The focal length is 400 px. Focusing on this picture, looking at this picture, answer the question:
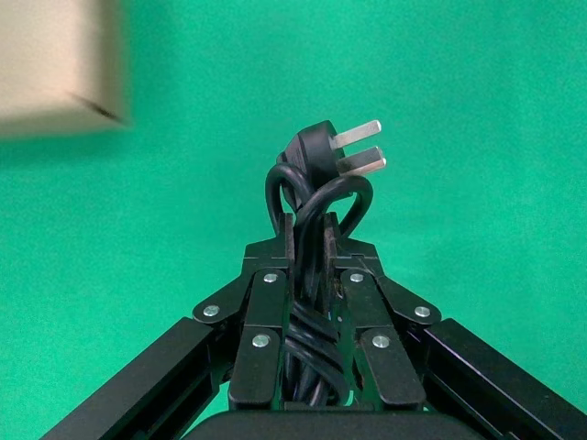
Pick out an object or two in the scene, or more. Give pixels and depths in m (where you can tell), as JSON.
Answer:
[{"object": "box", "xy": [5, 73], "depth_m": 0.314}, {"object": "bundled power cord", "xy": [313, 196]}, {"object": "plug", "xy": [326, 151], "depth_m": 0.161}]

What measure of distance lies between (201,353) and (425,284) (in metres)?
0.228

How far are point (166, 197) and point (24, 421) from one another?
0.212 meters

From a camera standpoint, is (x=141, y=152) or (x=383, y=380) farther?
(x=141, y=152)

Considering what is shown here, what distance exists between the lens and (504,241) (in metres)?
0.289

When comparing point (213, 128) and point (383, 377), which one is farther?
point (213, 128)

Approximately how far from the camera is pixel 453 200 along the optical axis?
11.47 inches

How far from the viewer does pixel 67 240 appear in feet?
1.021

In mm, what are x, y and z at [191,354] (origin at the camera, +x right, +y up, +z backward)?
(-24, -32, -93)

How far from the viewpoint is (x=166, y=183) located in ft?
1.004

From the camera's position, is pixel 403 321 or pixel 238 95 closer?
pixel 403 321

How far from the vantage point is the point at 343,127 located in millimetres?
298

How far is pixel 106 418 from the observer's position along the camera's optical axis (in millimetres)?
75

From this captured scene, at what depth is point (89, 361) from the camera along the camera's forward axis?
0.307m

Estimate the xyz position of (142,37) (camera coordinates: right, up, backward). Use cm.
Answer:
(-11.9, 14.4, -31.1)

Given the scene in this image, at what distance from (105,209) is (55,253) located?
0.181 ft

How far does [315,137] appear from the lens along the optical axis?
0.534 ft

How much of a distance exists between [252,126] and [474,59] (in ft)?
0.556
